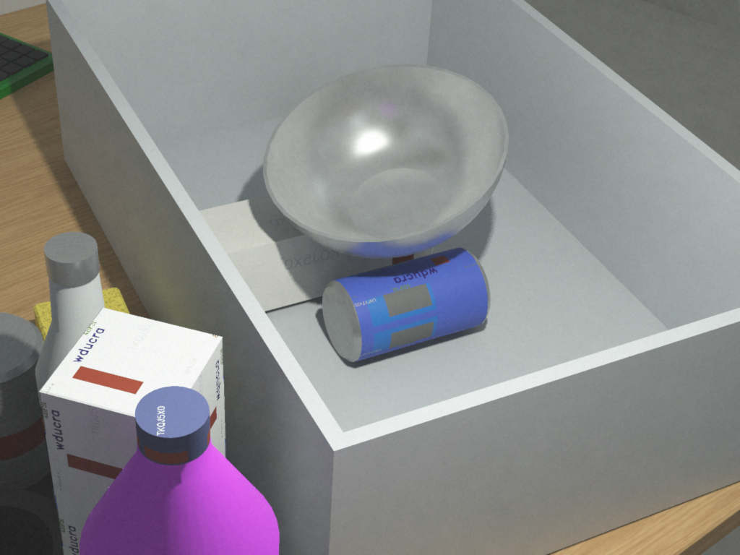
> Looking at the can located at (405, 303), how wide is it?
6.4 centimetres
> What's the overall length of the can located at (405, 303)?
13.3 centimetres
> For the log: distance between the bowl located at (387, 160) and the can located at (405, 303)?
14.7 centimetres
